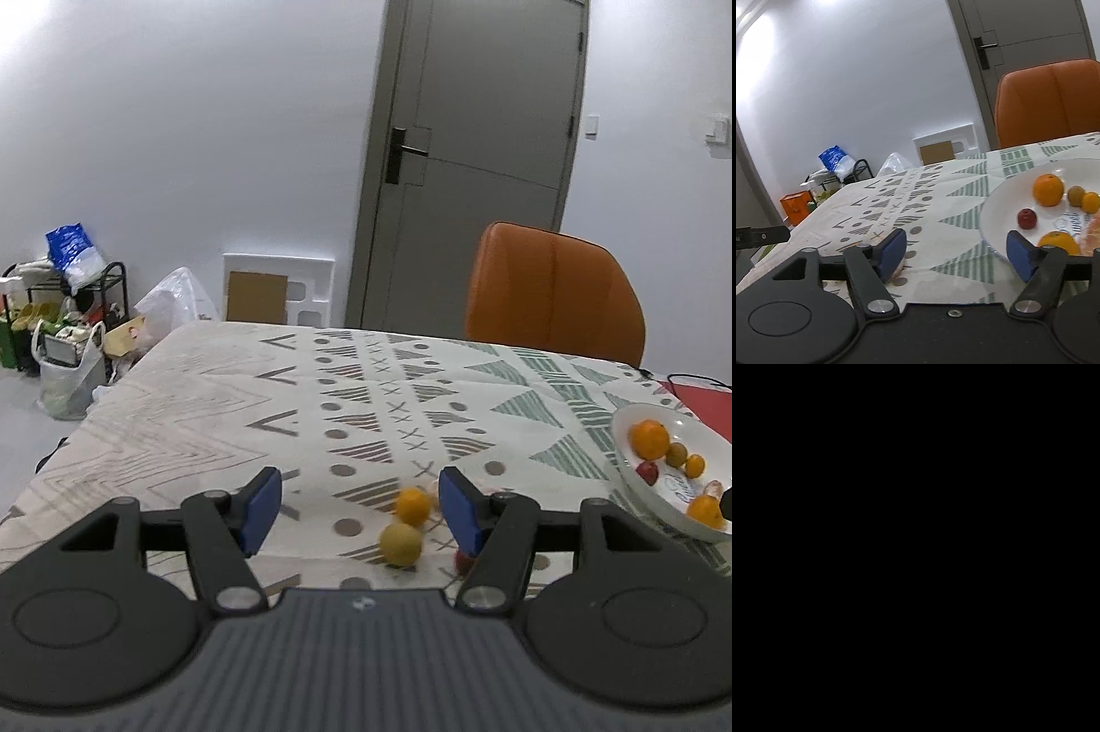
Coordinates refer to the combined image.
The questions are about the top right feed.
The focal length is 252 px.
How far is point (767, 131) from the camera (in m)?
2.069
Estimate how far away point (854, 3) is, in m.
1.473
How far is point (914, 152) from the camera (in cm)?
191.2
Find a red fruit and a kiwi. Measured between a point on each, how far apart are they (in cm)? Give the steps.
Red fruit: at (1027, 218), depth ≈ 27.5 cm
Kiwi: at (1076, 195), depth ≈ 27.9 cm
Difference across the image ≈ 6.9 cm
Depth difference = 27.9 - 27.5 = 0.4 cm
Total distance = √(difference across the image² + depth difference²) = √(6.9² + 0.4²) = 6.9 cm
